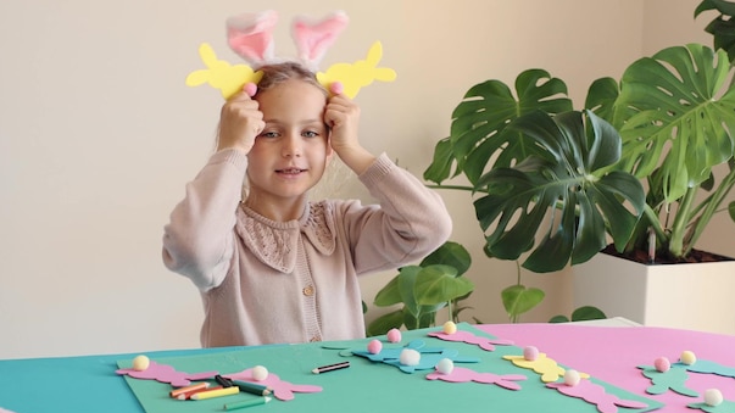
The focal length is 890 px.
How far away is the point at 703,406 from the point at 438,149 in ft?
4.90

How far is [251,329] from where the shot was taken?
129 cm

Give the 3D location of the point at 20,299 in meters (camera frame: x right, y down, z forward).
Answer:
(-0.80, 0.21, 2.05)

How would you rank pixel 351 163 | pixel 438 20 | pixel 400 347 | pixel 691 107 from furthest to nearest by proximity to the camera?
pixel 438 20
pixel 691 107
pixel 351 163
pixel 400 347

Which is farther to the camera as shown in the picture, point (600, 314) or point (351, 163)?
point (600, 314)

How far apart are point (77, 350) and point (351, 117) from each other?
1.14 meters

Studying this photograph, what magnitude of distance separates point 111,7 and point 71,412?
4.59 feet

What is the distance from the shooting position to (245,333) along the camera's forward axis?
128cm

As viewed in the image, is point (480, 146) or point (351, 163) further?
point (480, 146)

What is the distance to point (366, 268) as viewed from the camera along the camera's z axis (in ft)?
4.64

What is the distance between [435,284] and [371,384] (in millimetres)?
1081

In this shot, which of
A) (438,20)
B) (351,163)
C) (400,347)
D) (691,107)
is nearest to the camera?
(400,347)

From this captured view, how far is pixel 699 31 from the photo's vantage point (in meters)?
2.49

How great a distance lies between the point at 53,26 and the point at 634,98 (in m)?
1.30

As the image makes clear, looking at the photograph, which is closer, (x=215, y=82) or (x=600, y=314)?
(x=215, y=82)

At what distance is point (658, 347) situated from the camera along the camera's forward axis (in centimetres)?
118

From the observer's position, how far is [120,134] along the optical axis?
2104 millimetres

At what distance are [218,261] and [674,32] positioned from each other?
1833mm

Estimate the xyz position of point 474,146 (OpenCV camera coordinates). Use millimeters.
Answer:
(272, -152, 2268)

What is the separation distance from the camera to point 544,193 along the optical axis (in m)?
1.71

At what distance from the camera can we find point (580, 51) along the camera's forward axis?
264 cm

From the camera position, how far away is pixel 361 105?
2386mm

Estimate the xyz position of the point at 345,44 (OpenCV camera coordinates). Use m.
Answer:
(-0.06, -0.42, 2.33)
